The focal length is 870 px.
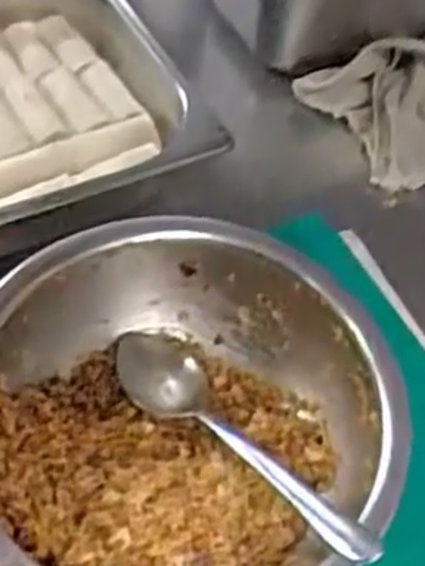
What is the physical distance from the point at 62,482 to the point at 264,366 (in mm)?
131

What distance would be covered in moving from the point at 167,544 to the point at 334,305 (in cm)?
14.1

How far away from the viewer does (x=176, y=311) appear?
50.5cm

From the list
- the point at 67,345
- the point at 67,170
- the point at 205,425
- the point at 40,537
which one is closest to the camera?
the point at 40,537

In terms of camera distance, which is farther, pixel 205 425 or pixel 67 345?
pixel 67 345

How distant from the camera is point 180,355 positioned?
486 millimetres

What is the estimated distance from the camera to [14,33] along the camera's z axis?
671 mm

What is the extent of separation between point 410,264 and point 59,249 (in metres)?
0.325

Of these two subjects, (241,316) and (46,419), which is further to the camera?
(241,316)

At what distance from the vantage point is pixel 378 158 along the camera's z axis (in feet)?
2.144

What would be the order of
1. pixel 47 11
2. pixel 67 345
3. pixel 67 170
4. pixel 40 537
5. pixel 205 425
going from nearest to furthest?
pixel 40 537 < pixel 205 425 < pixel 67 345 < pixel 67 170 < pixel 47 11

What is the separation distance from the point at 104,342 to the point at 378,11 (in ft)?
1.263

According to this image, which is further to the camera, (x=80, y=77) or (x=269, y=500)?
(x=80, y=77)

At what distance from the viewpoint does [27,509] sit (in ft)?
1.353

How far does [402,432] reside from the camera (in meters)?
0.418

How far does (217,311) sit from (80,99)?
0.241 metres

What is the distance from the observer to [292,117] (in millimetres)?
741

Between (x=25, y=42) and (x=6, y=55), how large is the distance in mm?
21

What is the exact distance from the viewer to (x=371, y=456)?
1.361ft

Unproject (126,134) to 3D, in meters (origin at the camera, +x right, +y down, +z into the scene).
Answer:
(-0.062, -0.107, 0.621)

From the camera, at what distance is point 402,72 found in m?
0.705

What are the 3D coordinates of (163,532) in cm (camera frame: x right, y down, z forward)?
(-2.3, 11.6, 42.0)

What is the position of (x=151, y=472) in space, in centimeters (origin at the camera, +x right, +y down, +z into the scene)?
(-3.0, 9.3, 44.4)
